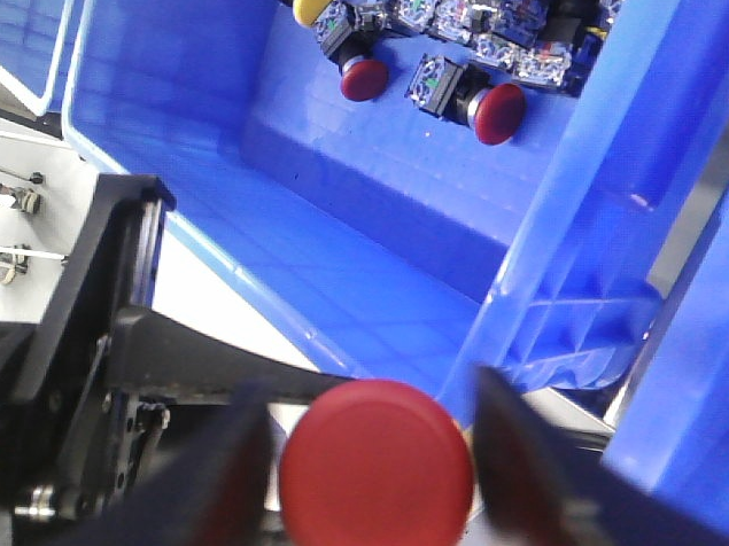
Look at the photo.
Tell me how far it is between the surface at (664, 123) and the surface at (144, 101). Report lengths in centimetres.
43.0 cm
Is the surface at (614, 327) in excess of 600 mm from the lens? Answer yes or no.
No
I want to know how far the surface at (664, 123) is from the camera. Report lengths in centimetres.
18.3 cm
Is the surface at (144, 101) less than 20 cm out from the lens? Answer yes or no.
No
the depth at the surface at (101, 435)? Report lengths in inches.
5.9 in
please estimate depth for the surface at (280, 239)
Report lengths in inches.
14.2 in
